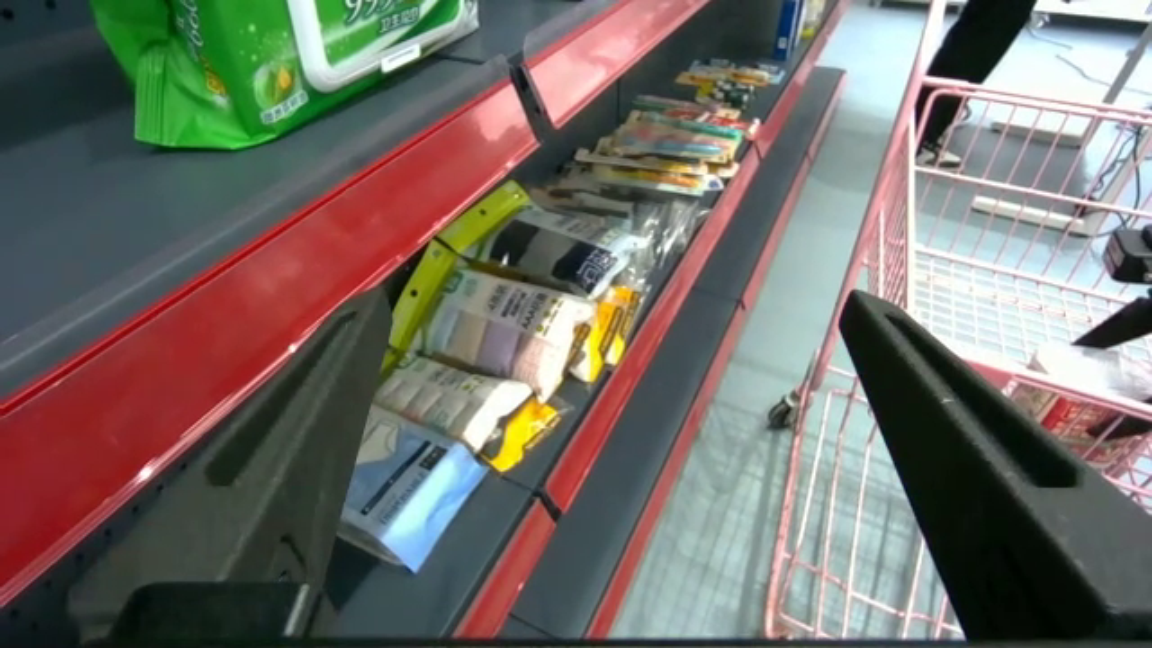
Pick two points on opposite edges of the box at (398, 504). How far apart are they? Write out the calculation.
Physical span ≈ 12.7 cm
Edges: (375, 555), (432, 431)
Span in the image = √((432 − 375)² + (555 − 431)²) = 136 px
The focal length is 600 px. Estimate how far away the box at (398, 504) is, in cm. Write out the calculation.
Distance from the camera = focal length × physical span ÷ span in the image = 600 × 12.7 ÷ 136 = 56.0 cm
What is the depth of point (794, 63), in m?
1.411
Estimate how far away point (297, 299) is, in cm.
22.3
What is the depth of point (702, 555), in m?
1.072
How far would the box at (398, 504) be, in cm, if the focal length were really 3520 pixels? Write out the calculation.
Distance from the camera = focal length × physical span ÷ span in the image = 3520 × 12.7 ÷ 136 = 328.7 cm
